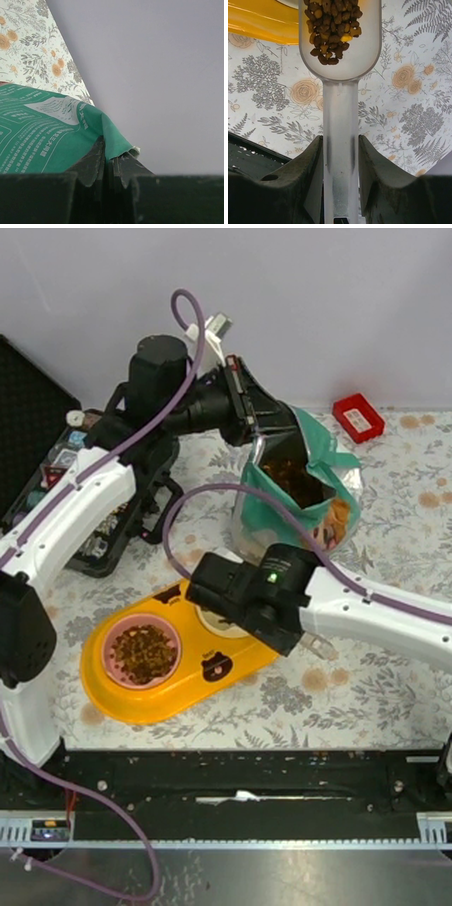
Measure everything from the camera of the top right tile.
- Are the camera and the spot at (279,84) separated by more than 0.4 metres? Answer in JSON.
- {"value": false}
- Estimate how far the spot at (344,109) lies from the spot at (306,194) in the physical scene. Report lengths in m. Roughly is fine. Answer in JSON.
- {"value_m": 0.07}
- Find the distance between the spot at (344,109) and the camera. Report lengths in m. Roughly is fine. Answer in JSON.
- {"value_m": 0.13}
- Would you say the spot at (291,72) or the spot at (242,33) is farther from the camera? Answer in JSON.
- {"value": "spot at (291,72)"}
